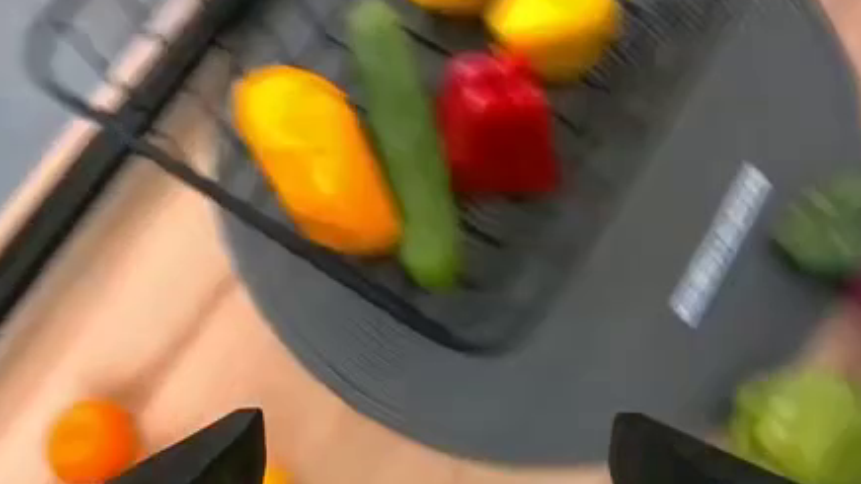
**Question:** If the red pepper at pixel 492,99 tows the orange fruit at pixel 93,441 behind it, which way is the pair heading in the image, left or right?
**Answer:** Right.

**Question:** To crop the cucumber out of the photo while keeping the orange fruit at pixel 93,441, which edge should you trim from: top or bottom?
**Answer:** Top.

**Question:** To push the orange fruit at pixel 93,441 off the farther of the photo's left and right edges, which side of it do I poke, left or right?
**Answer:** Left.

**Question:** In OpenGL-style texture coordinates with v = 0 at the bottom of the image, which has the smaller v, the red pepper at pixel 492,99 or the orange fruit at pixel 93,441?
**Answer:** The orange fruit.

